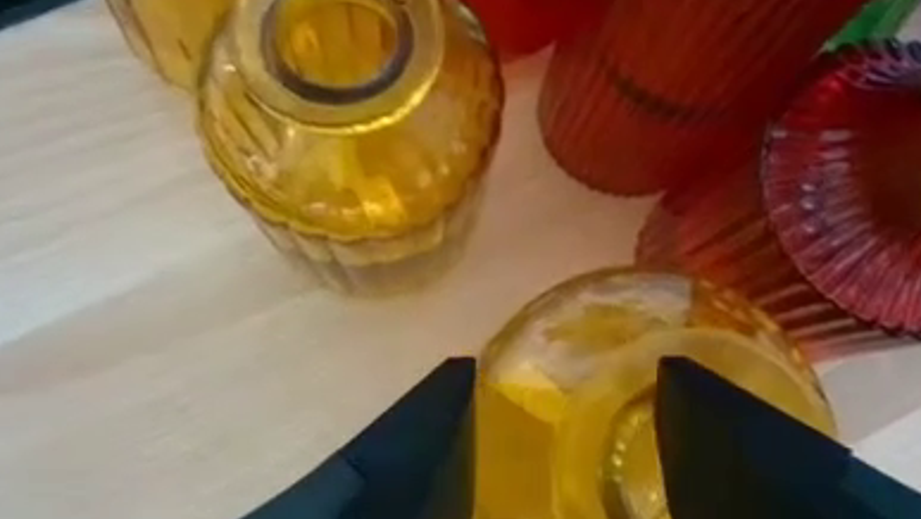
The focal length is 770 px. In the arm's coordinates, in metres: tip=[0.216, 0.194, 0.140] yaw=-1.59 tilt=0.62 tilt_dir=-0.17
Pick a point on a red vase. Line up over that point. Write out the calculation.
Red vase: pixel (874, 234)
Where the gripper would land: (552, 392)
Gap right in the picture ≈ 0.057 m
Gap up in the picture ≈ 0.027 m
Picture right, in the arm's axes = (cos(yaw), sin(yaw)) = (cos(-1.59), sin(-1.59)) = (-0.019, -1.000)
Picture up, in the arm's axes = (-sin(yaw), cos(yaw)) = (1.000, -0.019)
Move = gap right × picture right + gap up × picture up = 0.057 × (-0.019, -1.000) + 0.027 × (1.000, -0.019) = (0.026, -0.058) m
Goal = tip + move = (0.216, 0.194) + (0.026, -0.058) = (0.242, 0.136) m
Distance to move = √(0.026² + (-0.058)²) = 0.064 m
Lined up already (within 0.02 m)? 0.064 ≥ 0.02, so no
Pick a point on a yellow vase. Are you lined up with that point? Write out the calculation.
Yellow vase: pixel (351, 89)
Where the gripper would land: (552, 392)
Gap right in the picture ≈ -0.033 m
Gap up in the picture ≈ 0.052 m
Picture right, in the arm's axes = (cos(yaw), sin(yaw)) = (cos(-1.59), sin(-1.59)) = (-0.019, -1.000)
Picture up, in the arm's axes = (-sin(yaw), cos(yaw)) = (1.000, -0.019)
Move = gap right × picture right + gap up × picture up = -0.033 × (-0.019, -1.000) + 0.052 × (1.000, -0.019) = (0.053, 0.032) m
Goal = tip + move = (0.216, 0.194) + (0.053, 0.032) = (0.269, 0.226) m
Distance to move = √(0.053² + 0.032²) = 0.062 m
Lined up (within 0.02 m)? 0.062 ≥ 0.02, so no
